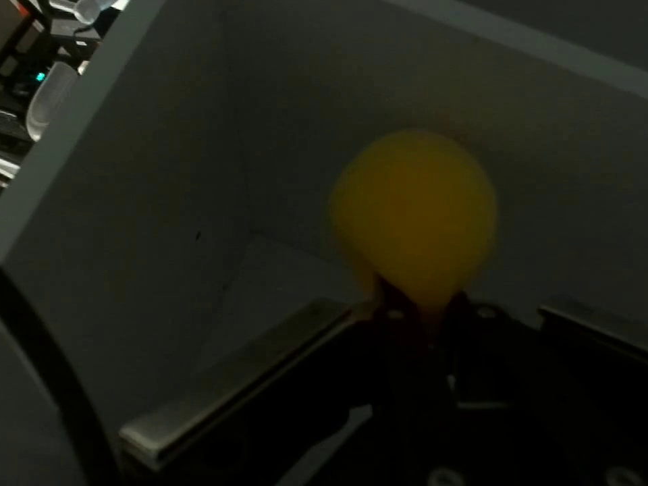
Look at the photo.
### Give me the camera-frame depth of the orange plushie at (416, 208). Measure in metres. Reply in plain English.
It's roughly 0.14 metres from the lens.

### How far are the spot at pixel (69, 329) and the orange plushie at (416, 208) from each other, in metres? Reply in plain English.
Best guess: 0.11 metres.

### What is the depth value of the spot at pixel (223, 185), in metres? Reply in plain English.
About 0.25 metres from the camera.

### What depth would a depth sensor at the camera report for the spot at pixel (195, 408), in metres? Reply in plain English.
The camera is 0.09 metres from the spot at pixel (195, 408).

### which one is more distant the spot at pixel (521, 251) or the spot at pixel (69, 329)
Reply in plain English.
The spot at pixel (521, 251) is further.

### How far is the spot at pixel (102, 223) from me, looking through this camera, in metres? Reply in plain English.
Somewhere near 0.15 metres.

